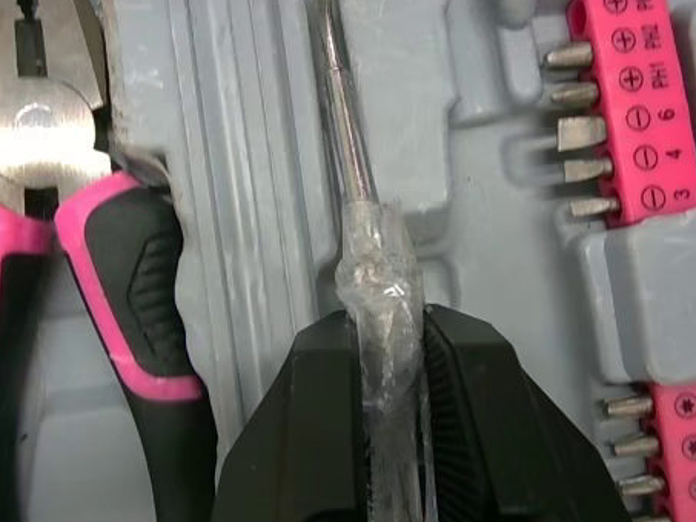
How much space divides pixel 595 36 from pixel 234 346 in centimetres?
9.1

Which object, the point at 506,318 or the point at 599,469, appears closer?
the point at 599,469

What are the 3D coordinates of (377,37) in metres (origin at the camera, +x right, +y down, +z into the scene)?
(0.006, -0.043, 0.116)

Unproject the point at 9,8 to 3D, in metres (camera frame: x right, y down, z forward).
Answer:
(-0.065, -0.049, 0.115)

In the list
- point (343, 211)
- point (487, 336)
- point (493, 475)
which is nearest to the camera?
point (493, 475)

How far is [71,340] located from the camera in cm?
12.3

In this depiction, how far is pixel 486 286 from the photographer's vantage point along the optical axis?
4.93 inches

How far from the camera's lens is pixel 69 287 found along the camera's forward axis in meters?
0.12

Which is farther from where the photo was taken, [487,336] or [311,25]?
[311,25]

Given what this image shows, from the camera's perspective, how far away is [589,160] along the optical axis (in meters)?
0.12

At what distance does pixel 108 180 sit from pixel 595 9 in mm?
99

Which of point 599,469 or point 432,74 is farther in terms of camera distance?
point 432,74

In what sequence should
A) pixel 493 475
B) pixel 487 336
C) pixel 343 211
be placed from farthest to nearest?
pixel 343 211, pixel 487 336, pixel 493 475

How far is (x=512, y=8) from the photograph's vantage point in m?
0.12

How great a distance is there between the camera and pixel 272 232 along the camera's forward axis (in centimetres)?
11.0

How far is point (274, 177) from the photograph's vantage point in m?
0.11

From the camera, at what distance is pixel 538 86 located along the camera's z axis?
122mm

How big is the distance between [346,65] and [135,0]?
4.2cm

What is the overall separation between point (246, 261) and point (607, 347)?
0.229ft

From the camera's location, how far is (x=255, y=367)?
0.11 metres

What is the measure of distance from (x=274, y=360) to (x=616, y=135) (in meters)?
0.08

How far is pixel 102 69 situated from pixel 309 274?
0.187 ft

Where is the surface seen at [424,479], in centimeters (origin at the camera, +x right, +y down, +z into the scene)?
(1.2, 3.3, 9.1)
